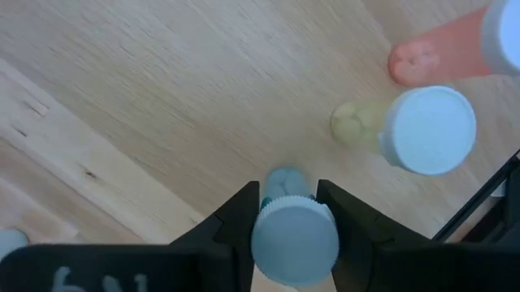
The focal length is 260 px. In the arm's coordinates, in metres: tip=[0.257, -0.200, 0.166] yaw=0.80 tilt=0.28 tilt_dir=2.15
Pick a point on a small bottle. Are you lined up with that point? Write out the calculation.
Small bottle: at (294, 235)
Going straight down, the gripper lands at: (287, 194)
Gap right in the image ~ -0.004 m
Gap up in the image ~ -0.002 m
Image right, in the arm's axes = (cos(yaw), sin(yaw)) = (cos(0.80), sin(0.80)) = (0.697, 0.717)
Image up, in the arm's axes = (-sin(yaw), cos(yaw)) = (-0.717, 0.697)
Move = gap right * image right + gap up * image up = -0.004 * (0.697, 0.717) + (-0.002) * (-0.717, 0.697) = (-0.001, -0.004) m
Goal = tip + move = (0.257, -0.200) + (-0.001, -0.004) = (0.256, -0.204) m
Length of the move = sqrt((-0.001)**2 + (-0.004)**2) = 0.004 m
Lined up (within 0.02 m)? 0.004 < 0.02, so yes
